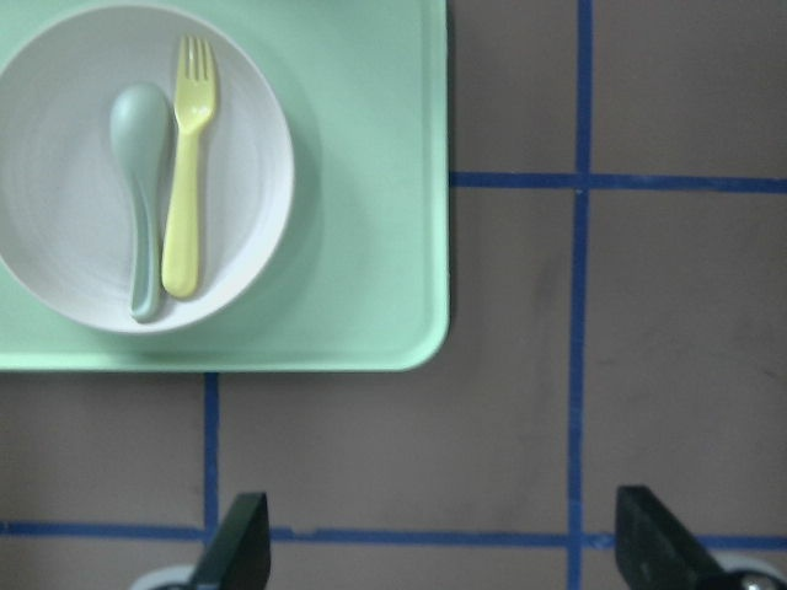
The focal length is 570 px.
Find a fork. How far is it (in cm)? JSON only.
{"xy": [194, 82], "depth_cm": 36.2}
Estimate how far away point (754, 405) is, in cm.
38.0
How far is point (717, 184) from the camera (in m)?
0.374
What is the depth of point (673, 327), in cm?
37.8
